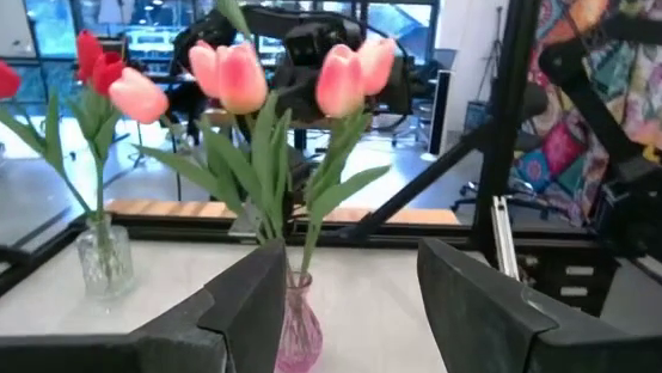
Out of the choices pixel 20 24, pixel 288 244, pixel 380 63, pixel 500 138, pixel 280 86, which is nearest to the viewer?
pixel 380 63

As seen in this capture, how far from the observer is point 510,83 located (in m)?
0.580

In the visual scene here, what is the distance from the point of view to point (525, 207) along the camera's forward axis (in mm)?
2880

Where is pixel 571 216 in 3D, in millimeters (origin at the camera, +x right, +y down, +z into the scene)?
(1630, 207, 2663)

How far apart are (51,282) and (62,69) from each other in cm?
455.7

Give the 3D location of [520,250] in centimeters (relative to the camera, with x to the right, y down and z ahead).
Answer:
(32.8, 11.1, 67.9)

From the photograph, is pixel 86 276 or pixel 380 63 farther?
pixel 86 276

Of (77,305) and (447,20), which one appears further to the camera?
(447,20)

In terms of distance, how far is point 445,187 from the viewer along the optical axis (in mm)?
3186

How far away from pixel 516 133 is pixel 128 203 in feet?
2.519

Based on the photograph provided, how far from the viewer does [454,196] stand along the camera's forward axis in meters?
2.998

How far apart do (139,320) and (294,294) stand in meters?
0.237

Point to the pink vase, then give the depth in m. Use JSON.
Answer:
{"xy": [294, 329], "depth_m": 0.397}

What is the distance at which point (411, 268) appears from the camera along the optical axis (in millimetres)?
622

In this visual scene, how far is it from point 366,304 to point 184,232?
352mm

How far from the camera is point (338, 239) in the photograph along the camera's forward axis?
2.219 feet

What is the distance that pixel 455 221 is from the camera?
0.772 metres

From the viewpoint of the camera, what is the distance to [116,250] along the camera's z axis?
51.9 cm

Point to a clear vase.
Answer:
(104, 258)
